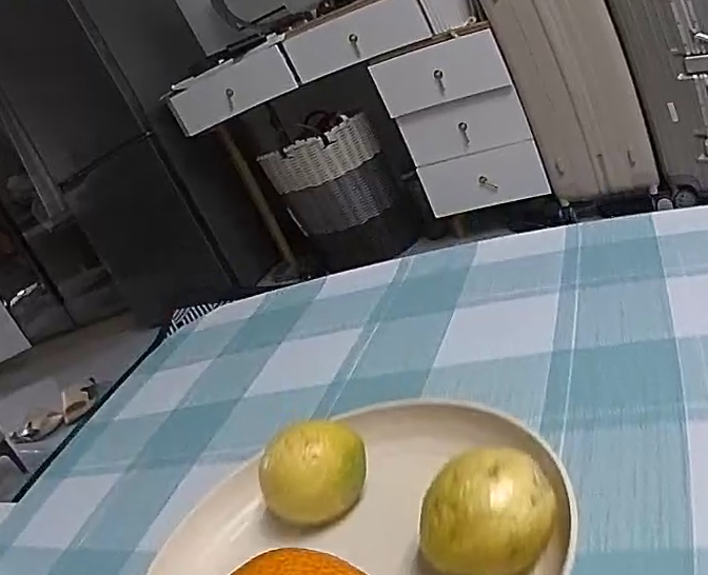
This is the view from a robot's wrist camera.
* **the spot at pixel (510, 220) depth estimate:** 192cm
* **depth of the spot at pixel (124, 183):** 220cm
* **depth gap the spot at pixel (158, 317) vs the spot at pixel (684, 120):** 97cm
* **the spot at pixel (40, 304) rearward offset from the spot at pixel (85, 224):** 53cm
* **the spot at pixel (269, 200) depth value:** 227cm
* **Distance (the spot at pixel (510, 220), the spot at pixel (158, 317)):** 139cm
